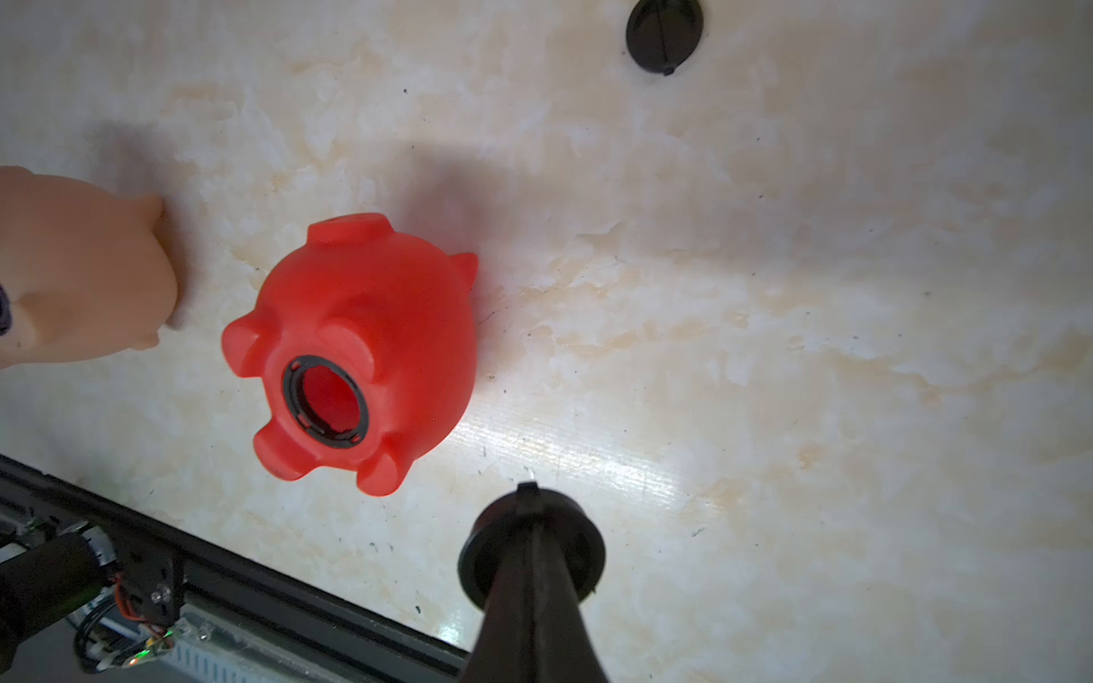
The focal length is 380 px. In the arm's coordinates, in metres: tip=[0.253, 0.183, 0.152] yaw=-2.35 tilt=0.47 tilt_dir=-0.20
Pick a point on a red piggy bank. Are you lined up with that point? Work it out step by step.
Red piggy bank: at (354, 337)
Where the gripper would land: (598, 401)
Gap right in the picture: about -0.082 m
Gap up in the picture: about 0.043 m
Picture right, in the arm's axes = (cos(yaw), sin(yaw)) = (cos(-2.35), sin(-2.35)) = (-0.703, -0.711)
Picture up, in the arm's axes = (-sin(yaw), cos(yaw)) = (0.711, -0.703)
Move = gap right * picture right + gap up * picture up = -0.082 * (-0.703, -0.711) + 0.043 * (0.711, -0.703) = (0.088, 0.028) m
Goal = tip + move = (0.253, 0.183) + (0.088, 0.028) = (0.341, 0.211) m
Length of the move = sqrt(0.088^2 + 0.028^2) = 0.092 m
Lined up (within 0.02 m)? 0.092 >= 0.02, so no
